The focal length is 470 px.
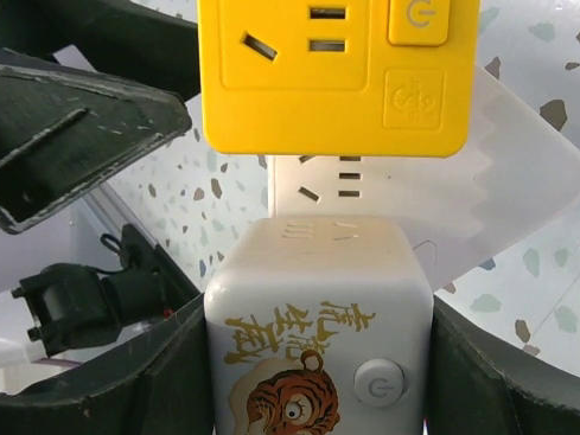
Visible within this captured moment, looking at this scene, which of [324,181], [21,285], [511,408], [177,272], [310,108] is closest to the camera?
[511,408]

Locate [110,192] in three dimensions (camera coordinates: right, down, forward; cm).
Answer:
(-24.3, -3.3, 65.7)

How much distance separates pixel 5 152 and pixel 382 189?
0.137 m

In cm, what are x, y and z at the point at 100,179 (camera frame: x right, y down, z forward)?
(-6.9, -1.4, 17.7)

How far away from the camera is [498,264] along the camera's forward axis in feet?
0.869

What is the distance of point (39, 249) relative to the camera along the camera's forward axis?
788mm

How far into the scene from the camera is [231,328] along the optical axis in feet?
0.367

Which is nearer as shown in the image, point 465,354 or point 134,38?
point 465,354

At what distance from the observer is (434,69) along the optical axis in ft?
0.365

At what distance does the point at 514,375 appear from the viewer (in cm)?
7.6

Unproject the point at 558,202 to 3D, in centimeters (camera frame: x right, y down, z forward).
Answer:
(9.5, -0.6, 15.9)

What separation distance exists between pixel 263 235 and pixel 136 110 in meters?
0.065

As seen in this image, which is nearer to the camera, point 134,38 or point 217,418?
point 217,418

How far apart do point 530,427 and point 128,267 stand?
0.618 m

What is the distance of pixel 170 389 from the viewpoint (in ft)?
0.306

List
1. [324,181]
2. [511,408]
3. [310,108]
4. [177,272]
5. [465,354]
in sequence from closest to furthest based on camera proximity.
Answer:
1. [511,408]
2. [465,354]
3. [310,108]
4. [324,181]
5. [177,272]

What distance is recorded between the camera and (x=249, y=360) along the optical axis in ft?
0.369

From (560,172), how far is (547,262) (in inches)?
4.06

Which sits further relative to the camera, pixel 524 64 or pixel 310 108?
pixel 524 64

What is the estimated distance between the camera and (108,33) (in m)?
0.229

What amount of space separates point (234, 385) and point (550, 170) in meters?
0.129

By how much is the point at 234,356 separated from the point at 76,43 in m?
0.192

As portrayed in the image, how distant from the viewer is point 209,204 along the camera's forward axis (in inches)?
19.03
